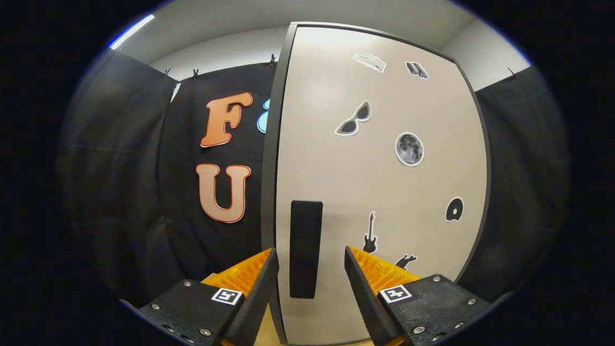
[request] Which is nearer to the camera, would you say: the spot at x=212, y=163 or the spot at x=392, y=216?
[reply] The spot at x=392, y=216
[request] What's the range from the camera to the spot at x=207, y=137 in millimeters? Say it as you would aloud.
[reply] Seven hundred twenty-one millimetres
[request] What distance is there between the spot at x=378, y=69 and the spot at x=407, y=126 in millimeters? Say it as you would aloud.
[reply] One hundred eight millimetres
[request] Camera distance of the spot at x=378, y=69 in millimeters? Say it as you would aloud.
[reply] Two hundred two millimetres
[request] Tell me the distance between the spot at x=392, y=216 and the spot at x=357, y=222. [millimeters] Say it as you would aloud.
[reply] Forty-four millimetres
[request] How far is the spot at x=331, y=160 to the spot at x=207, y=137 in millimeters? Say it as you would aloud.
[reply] Seven hundred forty-one millimetres
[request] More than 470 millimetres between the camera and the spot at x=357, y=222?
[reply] No
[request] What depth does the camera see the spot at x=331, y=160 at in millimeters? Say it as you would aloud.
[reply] One hundred ninety-eight millimetres
